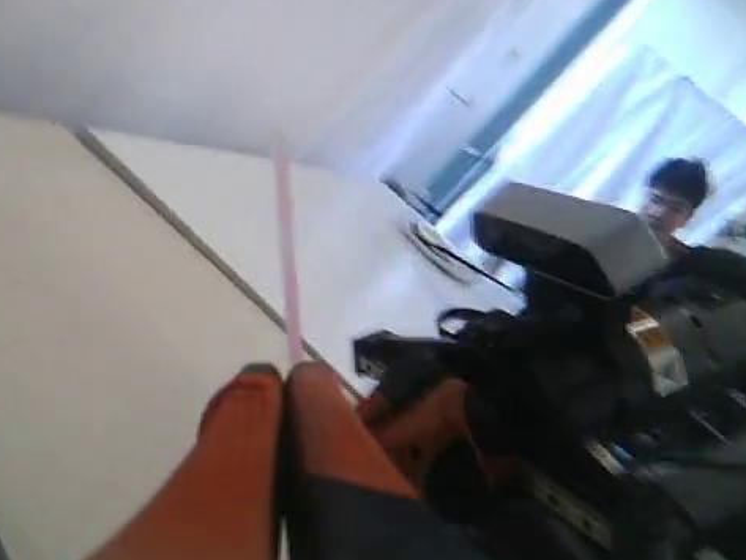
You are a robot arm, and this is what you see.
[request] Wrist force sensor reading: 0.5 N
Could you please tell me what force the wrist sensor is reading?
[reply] The wrist force sensor reads 0.5 N.
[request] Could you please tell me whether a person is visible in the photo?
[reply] Yes, there is.
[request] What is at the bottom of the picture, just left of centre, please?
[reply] Orange gripper fingers
[request] What is the forward (approach-axis) distance from the jaw tips to the arm label near column 649, row 343? A rough figure will do.
[reply] 180 mm
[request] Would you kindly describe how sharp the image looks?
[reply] Rather blurry
